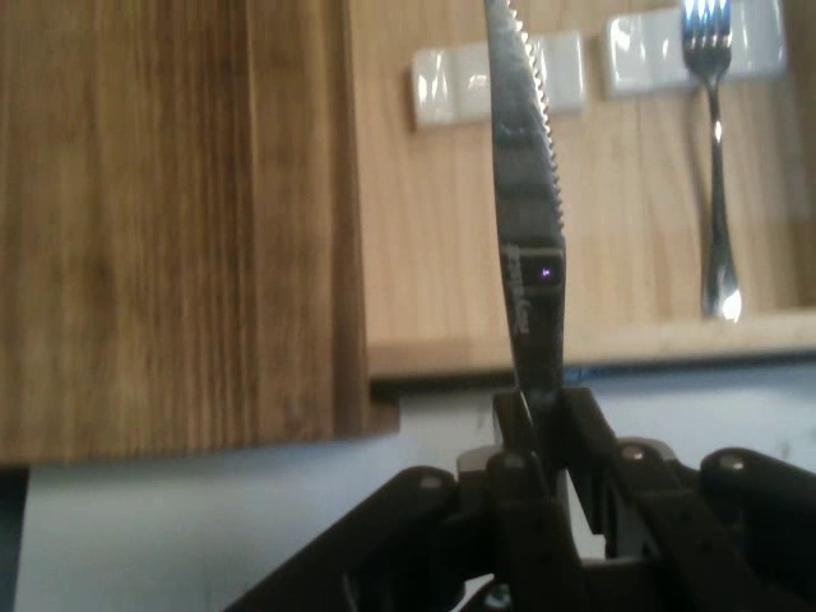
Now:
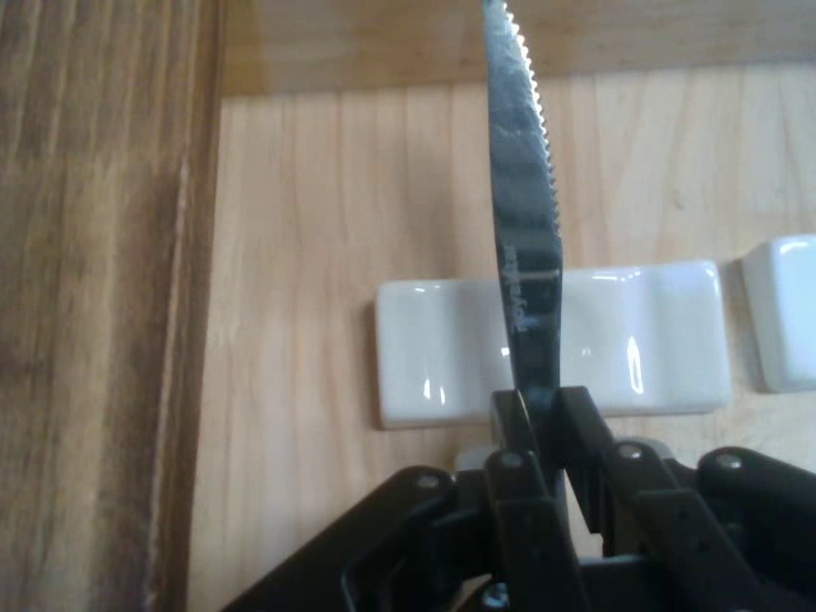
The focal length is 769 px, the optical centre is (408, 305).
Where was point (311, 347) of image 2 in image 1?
[374, 97]
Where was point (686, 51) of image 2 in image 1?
out of view
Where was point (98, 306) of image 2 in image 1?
[315, 41]
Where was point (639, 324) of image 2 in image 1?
[541, 71]
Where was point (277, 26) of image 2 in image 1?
out of view
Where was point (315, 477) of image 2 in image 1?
[381, 161]
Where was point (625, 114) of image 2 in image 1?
out of view
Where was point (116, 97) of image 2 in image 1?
out of view
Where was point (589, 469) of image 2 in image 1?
on the gripper
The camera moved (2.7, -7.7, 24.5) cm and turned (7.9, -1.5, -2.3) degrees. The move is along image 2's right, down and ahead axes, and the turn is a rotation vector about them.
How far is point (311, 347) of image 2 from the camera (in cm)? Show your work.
In image 1: (374, 97)
Lens distortion: small
Corrected for the turn = (374, 97) rotated by (-7.9, 1.5, 2.3) degrees = (401, 207)
Disparity in y = 207 − 347 = -140 px
Pixels from centre = 207 − 305 = -98 px
Depth = (focal length × move down − pixels from centre × move ahead) / disparity = (769 × (-7.7) − (-98) × 24.5) / (-140) = (-5921.3 − (-2401)) / (-140) = -3520.3 / (-140) = 25.1 cm
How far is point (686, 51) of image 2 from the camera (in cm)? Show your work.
In image 1: out of view, so can't triangulate
Estimated depth ≈ 26.3 cm
